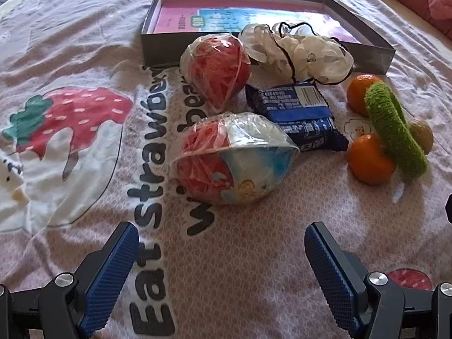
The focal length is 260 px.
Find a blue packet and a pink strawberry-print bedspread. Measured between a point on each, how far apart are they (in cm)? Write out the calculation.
Blue packet: at (297, 108), depth ≈ 18.5 cm
Pink strawberry-print bedspread: at (42, 141), depth ≈ 17.3 cm
Offset across the image ≈ 19.9 cm
Depth offset = 18.5 - 17.3 = 1.2 cm
Distance = √(offset across the image² + depth offset²) = √(19.9² + 1.2²) = 19.9 cm
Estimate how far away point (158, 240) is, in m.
0.14
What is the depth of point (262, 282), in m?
0.13
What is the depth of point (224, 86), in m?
0.19
